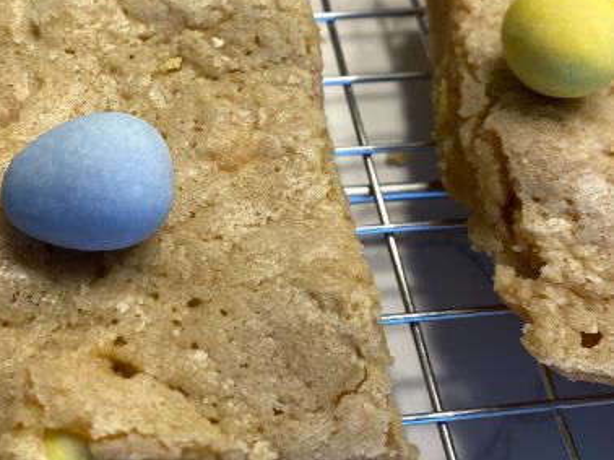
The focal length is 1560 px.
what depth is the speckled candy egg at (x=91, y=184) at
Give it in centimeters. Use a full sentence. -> The distance from the camera to the speckled candy egg at (x=91, y=184) is 20.9 cm.
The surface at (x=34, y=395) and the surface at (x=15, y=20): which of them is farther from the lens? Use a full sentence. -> Measured from the camera, the farther of the surface at (x=34, y=395) and the surface at (x=15, y=20) is the surface at (x=15, y=20).
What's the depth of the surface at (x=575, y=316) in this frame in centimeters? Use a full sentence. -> The distance from the camera to the surface at (x=575, y=316) is 22.8 cm.
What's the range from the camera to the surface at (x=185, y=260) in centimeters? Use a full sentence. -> The distance between the lens and the surface at (x=185, y=260) is 22.1 cm.
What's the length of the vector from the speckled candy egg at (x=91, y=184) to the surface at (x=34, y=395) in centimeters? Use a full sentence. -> The surface at (x=34, y=395) lies at a distance from the speckled candy egg at (x=91, y=184) of about 2.8 cm.
